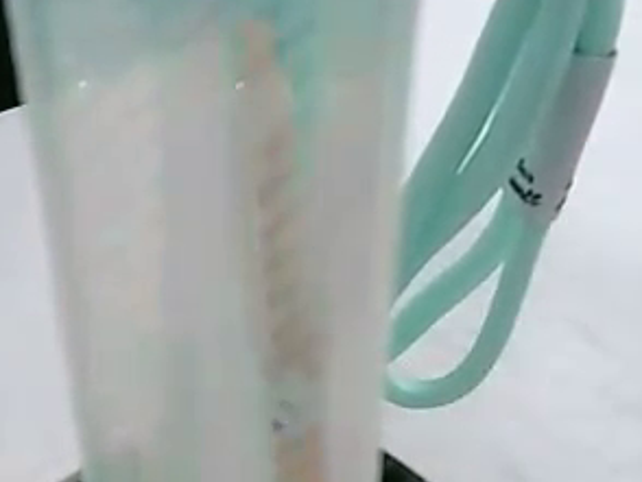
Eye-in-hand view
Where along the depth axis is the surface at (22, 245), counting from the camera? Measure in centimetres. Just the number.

37.1

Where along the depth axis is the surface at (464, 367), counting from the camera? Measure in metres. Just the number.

0.301

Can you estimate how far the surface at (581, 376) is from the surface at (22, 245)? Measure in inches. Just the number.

8.1

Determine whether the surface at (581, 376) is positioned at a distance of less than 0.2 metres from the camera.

No.

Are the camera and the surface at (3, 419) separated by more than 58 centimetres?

No.

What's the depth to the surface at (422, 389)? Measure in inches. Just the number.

11.8

